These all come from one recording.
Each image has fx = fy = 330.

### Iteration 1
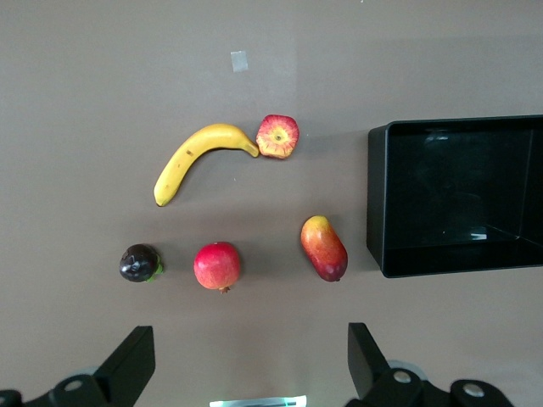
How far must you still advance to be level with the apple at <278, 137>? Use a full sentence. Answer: Ignoring sideways offset, the apple at <278, 137> is ahead of the fingertips along the tool axis by 34.1 centimetres.

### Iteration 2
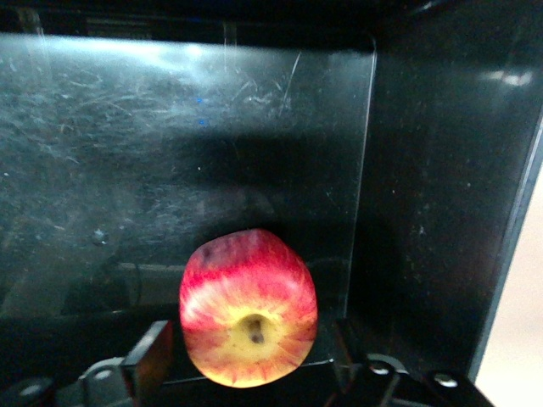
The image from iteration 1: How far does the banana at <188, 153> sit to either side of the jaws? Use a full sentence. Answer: Lining my fingers up with the banana at <188, 153> takes a sideways move of 12.3 centimetres to the left.
